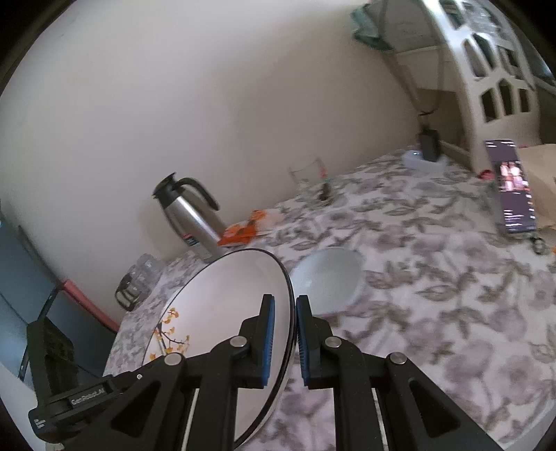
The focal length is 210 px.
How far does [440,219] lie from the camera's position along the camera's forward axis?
11.80 inches

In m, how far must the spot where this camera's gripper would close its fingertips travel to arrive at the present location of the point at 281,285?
0.016

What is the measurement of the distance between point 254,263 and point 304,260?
17.4cm

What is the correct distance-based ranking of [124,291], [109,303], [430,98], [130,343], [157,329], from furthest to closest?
[109,303]
[124,291]
[130,343]
[430,98]
[157,329]

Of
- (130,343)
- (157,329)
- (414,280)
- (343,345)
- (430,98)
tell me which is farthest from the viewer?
(130,343)

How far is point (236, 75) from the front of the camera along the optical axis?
0.446m

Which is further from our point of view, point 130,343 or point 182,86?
point 130,343

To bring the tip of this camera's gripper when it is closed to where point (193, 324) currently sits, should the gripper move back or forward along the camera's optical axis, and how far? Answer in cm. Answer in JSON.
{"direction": "forward", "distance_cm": 5.1}

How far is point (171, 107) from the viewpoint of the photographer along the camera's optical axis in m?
0.487

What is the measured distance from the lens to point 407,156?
428 mm

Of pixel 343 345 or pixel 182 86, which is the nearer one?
pixel 343 345

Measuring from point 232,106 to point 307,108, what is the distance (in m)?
0.212

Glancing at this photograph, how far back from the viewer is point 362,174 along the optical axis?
52.6 centimetres

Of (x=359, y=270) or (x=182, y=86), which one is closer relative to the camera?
(x=359, y=270)

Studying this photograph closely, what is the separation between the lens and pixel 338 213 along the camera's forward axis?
0.455 m

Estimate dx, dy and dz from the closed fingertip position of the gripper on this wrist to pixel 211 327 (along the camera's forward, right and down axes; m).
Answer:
(0.043, -0.064, 0.038)

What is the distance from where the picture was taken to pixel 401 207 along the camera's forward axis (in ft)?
1.217

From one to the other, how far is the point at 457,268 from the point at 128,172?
3.103 ft

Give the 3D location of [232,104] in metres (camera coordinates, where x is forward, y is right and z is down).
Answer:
(0.500, -0.140, -0.396)

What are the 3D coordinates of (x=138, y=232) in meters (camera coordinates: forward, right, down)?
(0.761, -0.610, -0.050)

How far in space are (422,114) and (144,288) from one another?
112.2 centimetres

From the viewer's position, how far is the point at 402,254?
30.3cm

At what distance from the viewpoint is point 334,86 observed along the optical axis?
462 mm

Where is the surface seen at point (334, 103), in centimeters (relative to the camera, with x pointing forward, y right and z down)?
(49.5, 14.8, -39.7)

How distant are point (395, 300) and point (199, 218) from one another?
50.8 cm

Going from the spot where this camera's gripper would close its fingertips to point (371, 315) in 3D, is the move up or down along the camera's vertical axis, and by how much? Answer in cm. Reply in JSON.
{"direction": "down", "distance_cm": 6.2}

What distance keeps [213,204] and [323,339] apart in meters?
0.516
